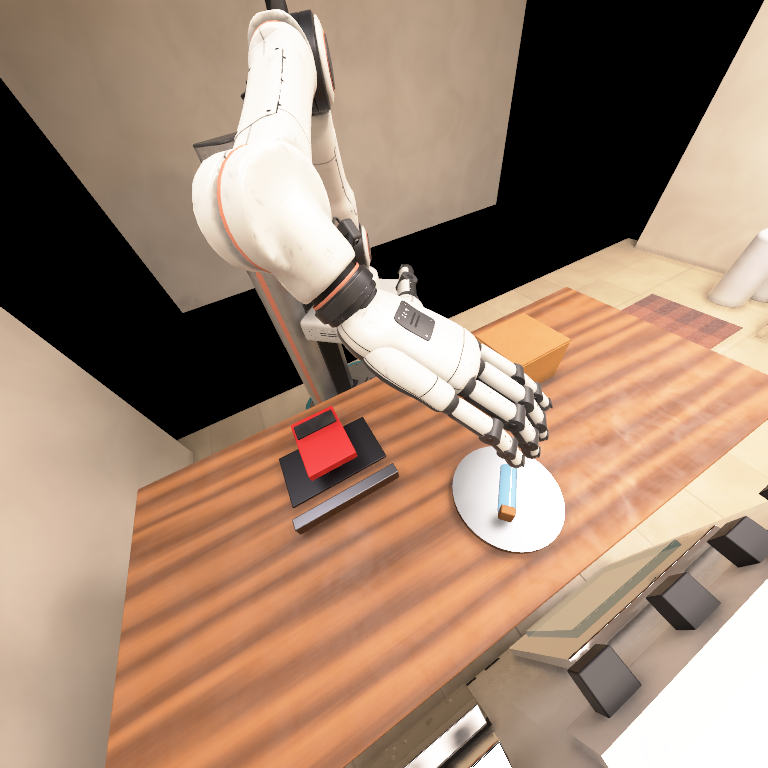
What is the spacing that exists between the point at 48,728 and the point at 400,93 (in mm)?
3830

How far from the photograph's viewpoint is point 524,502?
43.8 centimetres

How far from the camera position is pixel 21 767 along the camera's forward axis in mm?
495

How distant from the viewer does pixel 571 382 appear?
59.7 centimetres

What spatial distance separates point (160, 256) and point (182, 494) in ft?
8.828

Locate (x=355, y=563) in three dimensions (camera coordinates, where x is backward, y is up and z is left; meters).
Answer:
(-0.422, -0.274, 0.044)

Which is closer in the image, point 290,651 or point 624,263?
point 290,651

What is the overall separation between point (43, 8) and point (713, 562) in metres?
3.477

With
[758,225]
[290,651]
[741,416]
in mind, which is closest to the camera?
[290,651]

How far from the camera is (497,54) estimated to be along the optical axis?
8.483 feet

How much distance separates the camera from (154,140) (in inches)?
76.56

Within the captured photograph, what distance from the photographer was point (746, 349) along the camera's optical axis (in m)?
1.551

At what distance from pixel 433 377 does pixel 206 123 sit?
2.908 metres

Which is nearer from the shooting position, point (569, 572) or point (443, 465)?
point (569, 572)

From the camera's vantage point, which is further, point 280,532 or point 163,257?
point 163,257

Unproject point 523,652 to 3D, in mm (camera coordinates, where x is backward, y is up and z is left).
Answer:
(-662, -644, -334)

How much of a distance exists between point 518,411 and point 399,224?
11.230ft

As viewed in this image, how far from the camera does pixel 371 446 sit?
54.7 centimetres

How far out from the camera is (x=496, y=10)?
2384 mm

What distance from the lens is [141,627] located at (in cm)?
40.2

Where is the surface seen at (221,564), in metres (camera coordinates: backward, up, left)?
(-0.445, -0.291, 0.262)

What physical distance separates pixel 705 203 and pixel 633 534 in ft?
8.094

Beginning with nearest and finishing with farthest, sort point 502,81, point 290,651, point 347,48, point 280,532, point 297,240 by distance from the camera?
1. point 297,240
2. point 290,651
3. point 280,532
4. point 347,48
5. point 502,81
